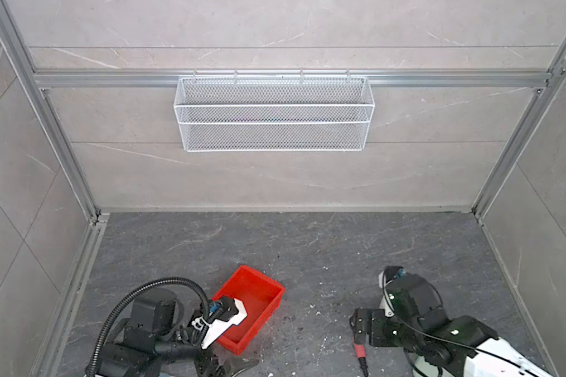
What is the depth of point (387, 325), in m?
0.73
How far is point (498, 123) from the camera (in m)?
1.05
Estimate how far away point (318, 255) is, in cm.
113.0
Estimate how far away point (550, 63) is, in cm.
92.8
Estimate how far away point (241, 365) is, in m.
0.68
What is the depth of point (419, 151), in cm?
111.4
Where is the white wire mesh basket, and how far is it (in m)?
(243, 121), 1.025 m
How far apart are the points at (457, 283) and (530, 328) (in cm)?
20.8
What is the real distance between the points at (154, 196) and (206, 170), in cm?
19.2
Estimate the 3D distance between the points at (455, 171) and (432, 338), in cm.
76.3
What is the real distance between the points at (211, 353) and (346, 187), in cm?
74.2
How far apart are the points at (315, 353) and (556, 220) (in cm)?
66.1
